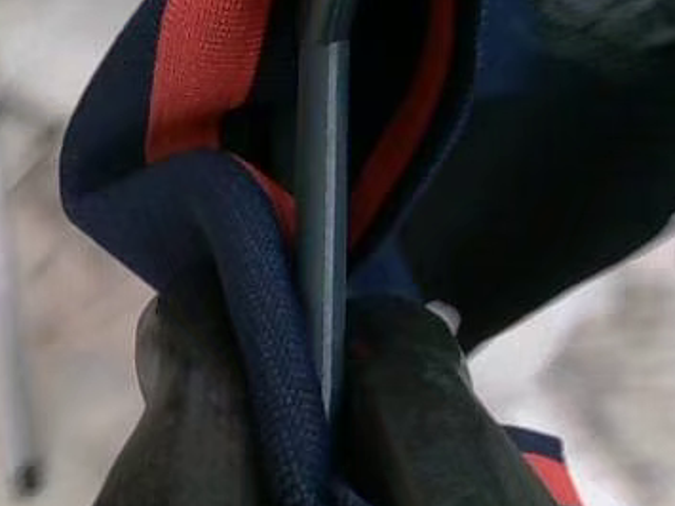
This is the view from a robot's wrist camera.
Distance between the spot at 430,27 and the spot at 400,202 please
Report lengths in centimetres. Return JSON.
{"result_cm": 2.1}
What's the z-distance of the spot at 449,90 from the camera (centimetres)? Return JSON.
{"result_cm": 9.0}
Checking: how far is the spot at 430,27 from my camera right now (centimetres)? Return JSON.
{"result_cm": 8.8}
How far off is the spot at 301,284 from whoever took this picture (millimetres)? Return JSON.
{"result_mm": 75}
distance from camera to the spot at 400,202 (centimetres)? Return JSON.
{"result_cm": 9.7}
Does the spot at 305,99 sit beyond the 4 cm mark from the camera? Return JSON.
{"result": true}
